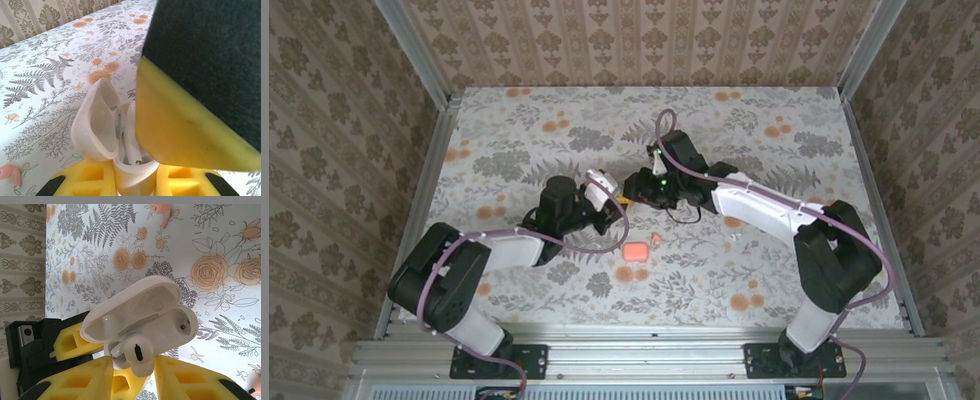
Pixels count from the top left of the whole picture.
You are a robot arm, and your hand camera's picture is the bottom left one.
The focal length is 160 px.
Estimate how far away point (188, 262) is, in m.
0.197
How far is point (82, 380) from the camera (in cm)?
7.2
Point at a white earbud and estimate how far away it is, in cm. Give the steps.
Location: (138, 356)
Edge pixels: (136, 333), (141, 377)
Apparent size = √((141 − 136)² + (377 − 333)²) = 44 px
True size ≈ 2.6 cm
Distance from the camera = focal length × true size / apparent size = 160 × 2.6 / 44 = 9.5 cm
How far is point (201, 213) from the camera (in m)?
0.183
